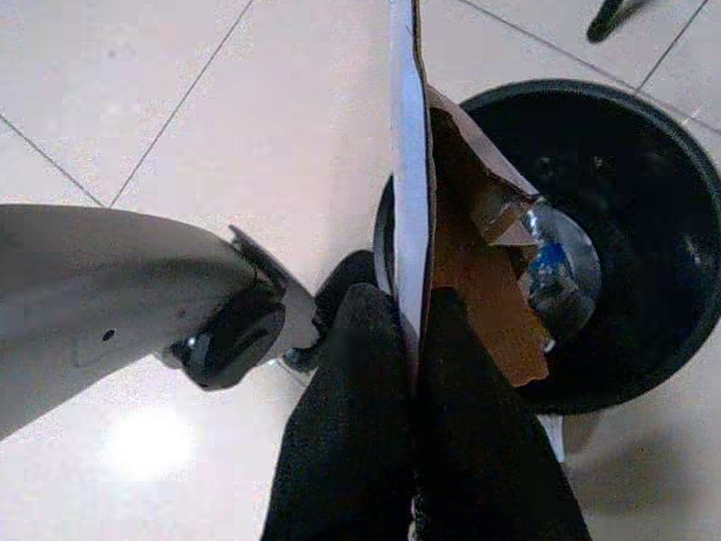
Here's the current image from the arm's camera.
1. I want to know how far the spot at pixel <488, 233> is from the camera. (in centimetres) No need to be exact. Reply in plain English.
Close to 13 cm.
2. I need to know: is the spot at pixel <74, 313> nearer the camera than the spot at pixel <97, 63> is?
Yes.
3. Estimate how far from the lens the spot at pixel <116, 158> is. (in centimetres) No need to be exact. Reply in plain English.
I'd estimate 76 cm.
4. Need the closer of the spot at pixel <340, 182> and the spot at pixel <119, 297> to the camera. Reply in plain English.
The spot at pixel <119, 297>.
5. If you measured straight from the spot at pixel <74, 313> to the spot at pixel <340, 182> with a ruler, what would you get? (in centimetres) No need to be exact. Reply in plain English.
roughly 49 cm
